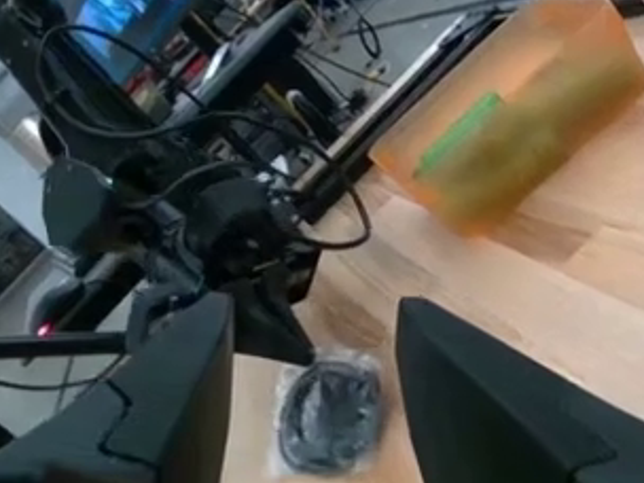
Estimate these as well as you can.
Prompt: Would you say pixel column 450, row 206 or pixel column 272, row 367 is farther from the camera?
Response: Pixel column 272, row 367

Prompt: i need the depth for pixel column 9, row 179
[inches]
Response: 188.4 inches

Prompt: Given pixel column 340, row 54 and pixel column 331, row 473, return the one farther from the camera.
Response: Pixel column 340, row 54

